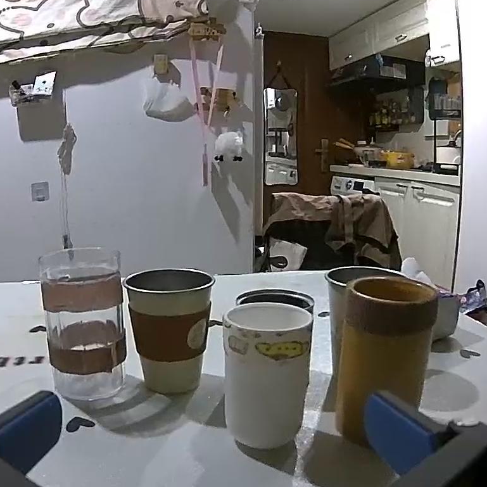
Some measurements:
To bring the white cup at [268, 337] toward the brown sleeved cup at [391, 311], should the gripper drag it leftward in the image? no
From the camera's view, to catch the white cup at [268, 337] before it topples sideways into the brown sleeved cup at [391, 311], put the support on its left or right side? right
